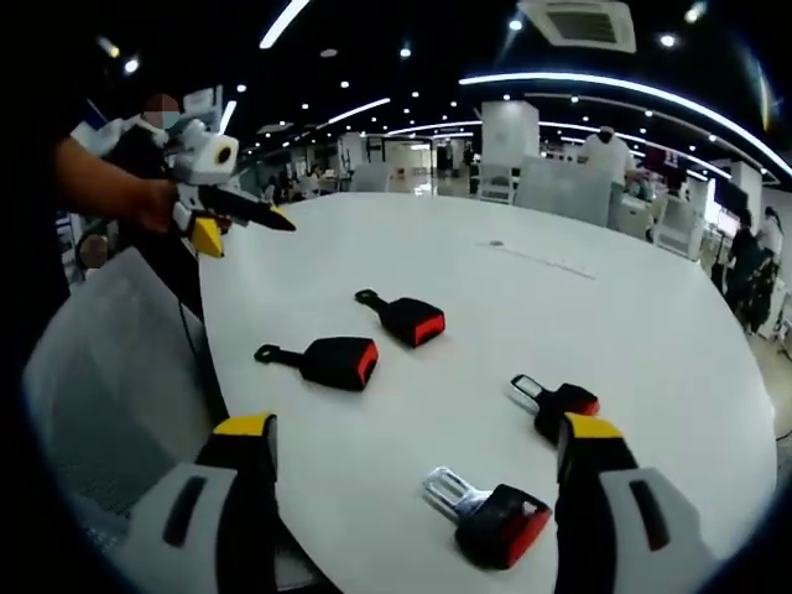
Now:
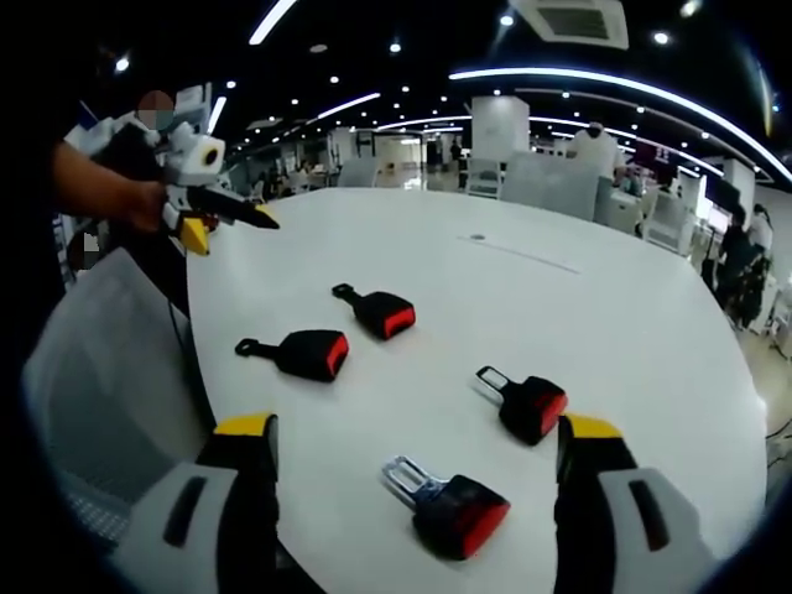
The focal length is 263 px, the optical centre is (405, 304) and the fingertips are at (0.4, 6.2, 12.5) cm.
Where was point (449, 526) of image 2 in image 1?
[495, 537]
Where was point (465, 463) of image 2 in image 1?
[504, 472]
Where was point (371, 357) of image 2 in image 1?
[401, 364]
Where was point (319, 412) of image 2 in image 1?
[350, 423]
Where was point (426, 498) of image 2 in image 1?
[469, 510]
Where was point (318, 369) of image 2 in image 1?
[347, 377]
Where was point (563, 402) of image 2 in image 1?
[596, 408]
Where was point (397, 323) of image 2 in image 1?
[428, 331]
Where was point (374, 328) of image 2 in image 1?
[403, 335]
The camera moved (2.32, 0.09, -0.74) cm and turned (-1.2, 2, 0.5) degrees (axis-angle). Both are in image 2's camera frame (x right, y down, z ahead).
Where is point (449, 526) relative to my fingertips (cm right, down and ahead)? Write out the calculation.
In image 1: (495, 537)
Lens distortion: too large to triangulate
Depth ≈ 10.9 cm
Right of the camera ≈ 2.5 cm
Down from the camera ≈ 12.8 cm
From the fingertips = (right, down, depth) − fingertips = (2.5, 12.8, 10.9) − (0.4, 6.2, 12.5) = (2.1, 6.6, -1.6) cm
Between the fingers? no
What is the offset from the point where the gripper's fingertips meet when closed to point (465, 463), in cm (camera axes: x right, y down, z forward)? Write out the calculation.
In image 1: (504, 472)
Lens distortion: too large to triangulate
Depth ≈ 17.1 cm
Right of the camera ≈ 4.6 cm
Down from the camera ≈ 12.2 cm
From the fingertips = (right, down, depth) − fingertips = (4.6, 12.2, 17.1) − (0.4, 6.2, 12.5) = (4.2, 6.0, 4.6) cm
Between the fingers? no
